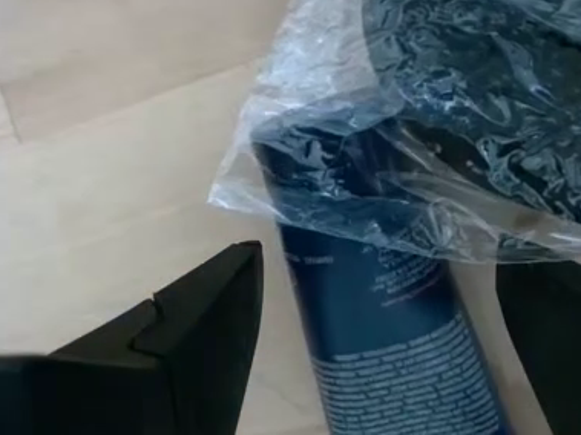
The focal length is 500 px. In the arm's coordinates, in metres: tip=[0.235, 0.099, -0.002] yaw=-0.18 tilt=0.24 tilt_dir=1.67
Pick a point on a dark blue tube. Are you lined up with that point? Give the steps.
Dark blue tube: at (371, 313)
Going straight down, the gripper lands at: (376, 251)
Gap right in the image ≈ -0.002 m
Gap up in the image ≈ -0.008 m
Image right, in the arm's axes = (cos(yaw), sin(yaw)) = (cos(-0.18), sin(-0.18)) = (0.984, -0.179)
Image up, in the arm's axes = (-sin(yaw), cos(yaw)) = (0.179, 0.984)
Move = gap right × image right + gap up × image up = -0.002 × (0.984, -0.179) + (-0.008) × (0.179, 0.984) = (-0.003, -0.008) m
New position = tip + move = (0.235, 0.099) + (-0.003, -0.008) = (0.232, 0.091) m
Distance to move = √((-0.003)² + (-0.008)²) = 0.009 m
Lined up (within 0.02 m)? 0.009 < 0.02, so yes
